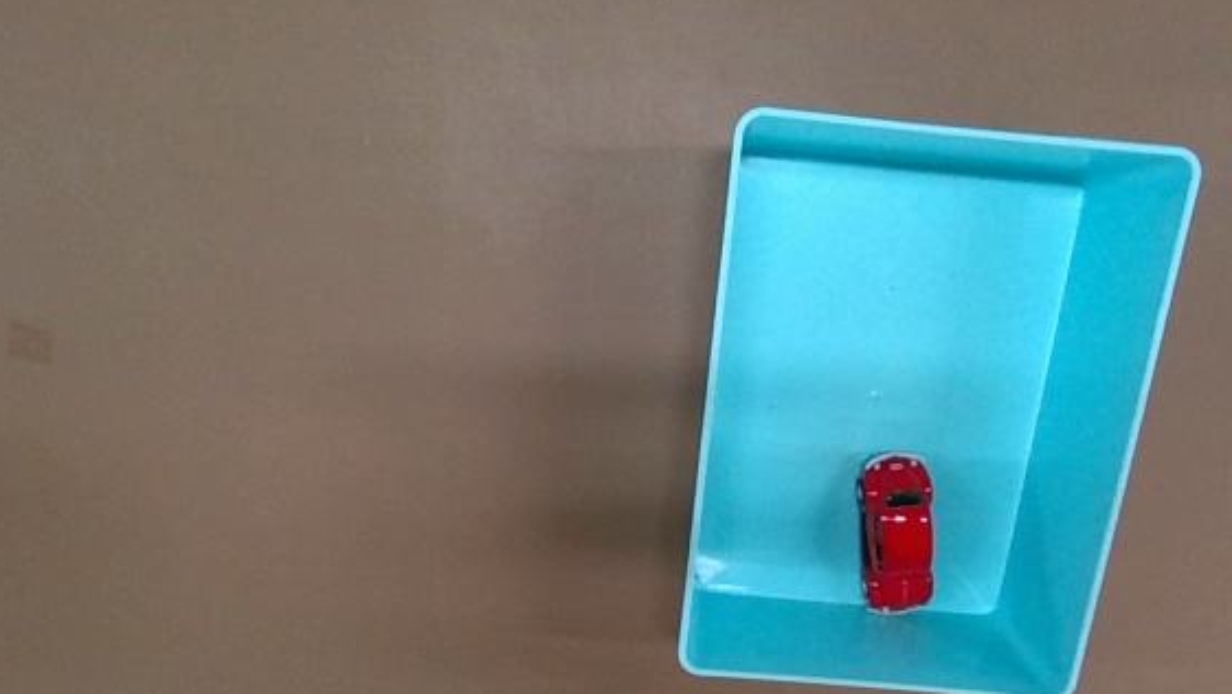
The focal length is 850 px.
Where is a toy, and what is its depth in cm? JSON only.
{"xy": [897, 532], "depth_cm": 55.0}
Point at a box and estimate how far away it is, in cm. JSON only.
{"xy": [1110, 400], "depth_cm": 49.3}
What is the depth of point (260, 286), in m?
0.554
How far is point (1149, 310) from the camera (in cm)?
46.6
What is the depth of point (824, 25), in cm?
51.4
